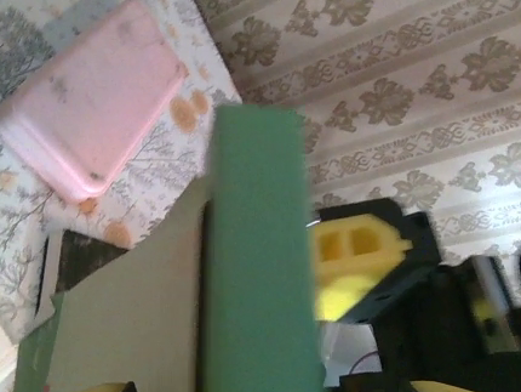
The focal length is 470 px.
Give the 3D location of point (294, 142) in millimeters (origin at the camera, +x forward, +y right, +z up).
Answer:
(94, 7, 10)

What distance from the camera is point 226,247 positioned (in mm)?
81

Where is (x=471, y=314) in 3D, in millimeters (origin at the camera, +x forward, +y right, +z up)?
(167, 76, -43)

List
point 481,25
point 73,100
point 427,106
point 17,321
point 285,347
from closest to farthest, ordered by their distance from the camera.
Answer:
point 285,347
point 17,321
point 73,100
point 481,25
point 427,106

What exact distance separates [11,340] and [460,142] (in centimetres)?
57.6

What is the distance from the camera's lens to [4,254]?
30.7 centimetres

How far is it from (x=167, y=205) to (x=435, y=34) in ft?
1.274

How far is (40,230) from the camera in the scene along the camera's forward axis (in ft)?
1.098

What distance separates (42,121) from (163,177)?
153 millimetres

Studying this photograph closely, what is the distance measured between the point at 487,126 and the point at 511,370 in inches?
21.46

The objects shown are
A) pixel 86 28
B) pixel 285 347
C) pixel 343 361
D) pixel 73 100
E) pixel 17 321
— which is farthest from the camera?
pixel 343 361

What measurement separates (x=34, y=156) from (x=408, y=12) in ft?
1.526

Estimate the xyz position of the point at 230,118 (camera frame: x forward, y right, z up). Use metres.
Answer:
(0.093, -0.006, 0.015)

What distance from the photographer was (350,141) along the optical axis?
691 mm

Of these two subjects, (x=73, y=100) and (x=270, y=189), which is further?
(x=73, y=100)

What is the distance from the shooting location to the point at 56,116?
33.4cm

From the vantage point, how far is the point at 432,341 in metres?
0.172

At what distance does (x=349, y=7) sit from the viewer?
606mm

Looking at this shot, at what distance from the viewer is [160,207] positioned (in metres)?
0.446

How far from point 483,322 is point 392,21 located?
20.21 inches

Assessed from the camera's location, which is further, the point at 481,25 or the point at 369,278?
the point at 481,25

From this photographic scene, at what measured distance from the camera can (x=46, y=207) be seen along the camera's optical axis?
1.128 ft

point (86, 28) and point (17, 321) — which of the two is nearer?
point (17, 321)
